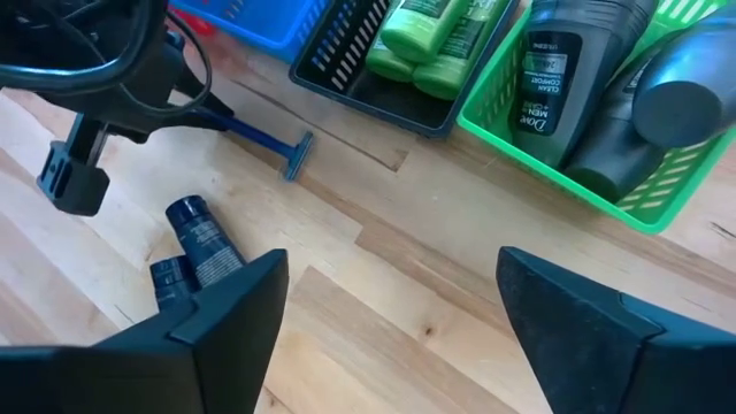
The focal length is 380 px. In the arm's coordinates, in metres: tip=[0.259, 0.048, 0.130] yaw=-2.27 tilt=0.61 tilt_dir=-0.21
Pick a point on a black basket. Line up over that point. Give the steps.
Black basket: at (344, 69)
Going straight down, the gripper lands at: (451, 270)
Offset right in the image ≈ -0.069 m
Offset up in the image ≈ 0.141 m
Image right, in the arm's axes = (cos(yaw), sin(yaw)) = (cos(-2.27), sin(-2.27)) = (-0.644, -0.765)
Image up, in the arm's axes = (-sin(yaw), cos(yaw)) = (0.765, -0.644)
Move = offset right × image right + offset up × image up = -0.069 × (-0.644, -0.765) + 0.141 × (0.765, -0.644) = (0.152, -0.038) m
Goal = tip + move = (0.259, 0.048) + (0.152, -0.038) = (0.411, 0.010) m
Length of the move = √(0.152² + (-0.038)²) = 0.157 m
Lined up before the move (within 0.02 m)? 0.157 ≥ 0.02, so no
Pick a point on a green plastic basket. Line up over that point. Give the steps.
Green plastic basket: at (652, 219)
Going straight down, the gripper lands at: (451, 270)
Offset right in the image ≈ 0.096 m
Offset up in the image ≈ 0.024 m
Image right, in the arm's axes = (cos(yaw), sin(yaw)) = (cos(-2.27), sin(-2.27)) = (-0.644, -0.765)
Image up, in the arm's axes = (-sin(yaw), cos(yaw)) = (0.765, -0.644)
Move = offset right × image right + offset up × image up = 0.096 × (-0.644, -0.765) + 0.024 × (0.765, -0.644) = (-0.043, -0.089) m
Goal = tip + move = (0.259, 0.048) + (-0.043, -0.089) = (0.216, -0.041) m
Length of the move = √((-0.043)² + (-0.089)²) = 0.099 m
Lined up before the move (within 0.02 m)? 0.099 ≥ 0.02, so no
